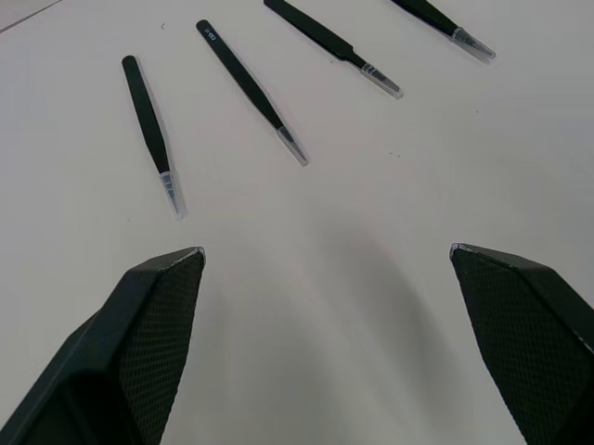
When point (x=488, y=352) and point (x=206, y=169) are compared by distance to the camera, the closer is point (x=488, y=352).
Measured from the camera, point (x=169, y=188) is 17.8 cm away.
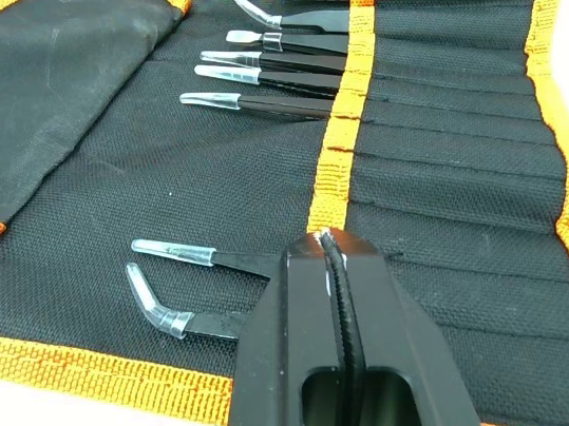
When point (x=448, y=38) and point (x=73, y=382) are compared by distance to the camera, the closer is point (x=73, y=382).
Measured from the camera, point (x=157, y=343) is 10.1 cm away.
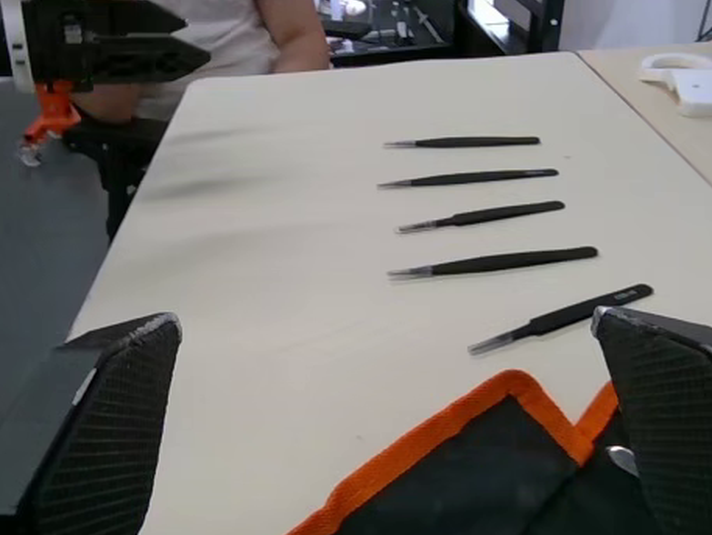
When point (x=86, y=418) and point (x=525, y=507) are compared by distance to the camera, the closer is point (x=86, y=418).
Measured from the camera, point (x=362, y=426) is 27.1 cm away.
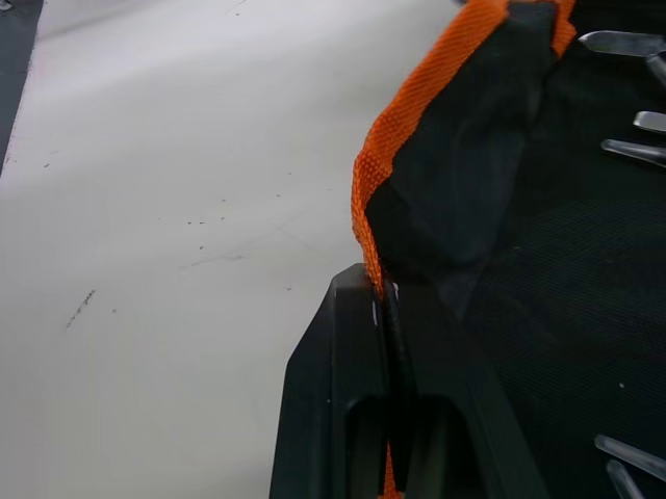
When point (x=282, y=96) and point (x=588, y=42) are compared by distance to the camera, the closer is point (x=588, y=42).
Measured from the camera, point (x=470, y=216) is 12.0 cm away.
